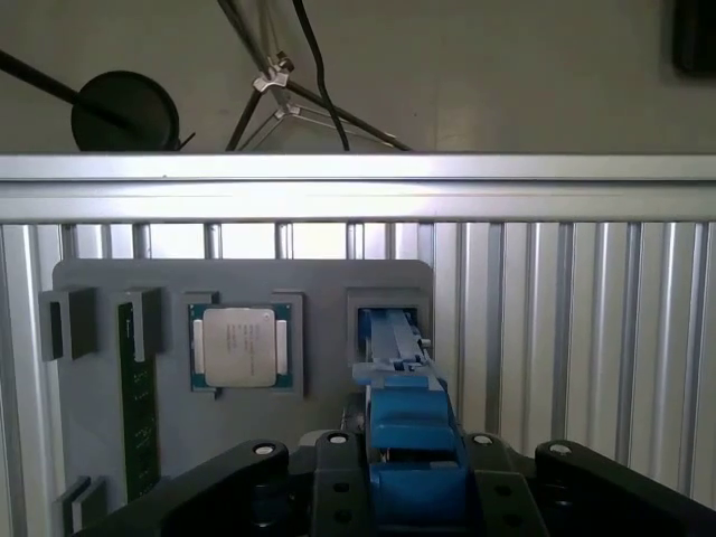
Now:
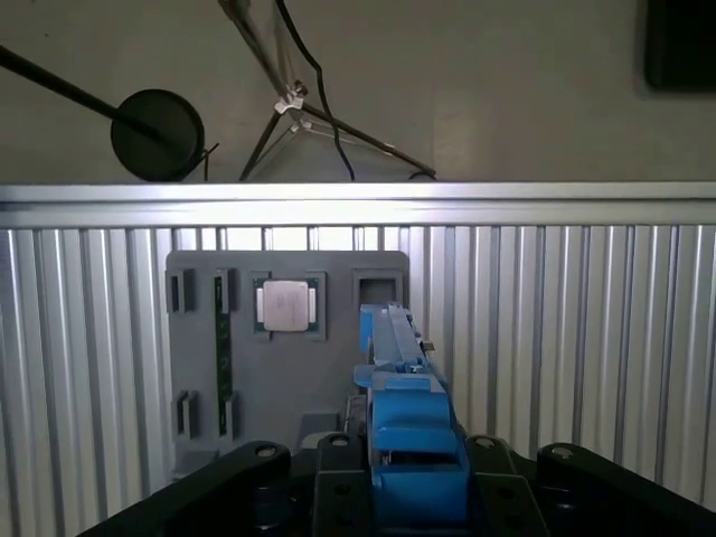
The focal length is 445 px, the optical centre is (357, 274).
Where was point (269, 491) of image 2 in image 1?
on the gripper
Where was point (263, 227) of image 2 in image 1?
[207, 223]
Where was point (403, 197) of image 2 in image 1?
[424, 177]
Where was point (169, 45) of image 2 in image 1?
[139, 21]
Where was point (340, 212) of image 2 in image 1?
[323, 199]
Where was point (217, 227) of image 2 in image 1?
[135, 223]
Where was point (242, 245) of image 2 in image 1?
[174, 251]
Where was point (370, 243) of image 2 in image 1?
[374, 248]
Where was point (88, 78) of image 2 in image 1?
[46, 58]
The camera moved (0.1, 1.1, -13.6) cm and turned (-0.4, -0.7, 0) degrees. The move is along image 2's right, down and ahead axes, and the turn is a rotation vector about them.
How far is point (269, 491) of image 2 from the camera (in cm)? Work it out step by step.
Match in image 1: it moves with the camera, so can't triangulate
Estimated depth ≈ 10.3 cm
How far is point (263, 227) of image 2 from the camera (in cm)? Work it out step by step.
Match in image 1: (207, 223)
Lens distortion: small
With the camera's turn undone = (207, 223) rotated by (0.4, 0.7, 0) degrees = (213, 220)
Disparity in x = 213 − 263 = -50 px
Pixels from centre = 213 − 357 = -144 px
Depth = (focal length × move right − pixels from centre × move ahead) ÷ disparity = (445 × 0.1 − (-144) × (-13.6)) ÷ (-50) = (44.5 − 1958.4) ÷ (-50) = -1913.9 ÷ (-50) = 38.3 cm
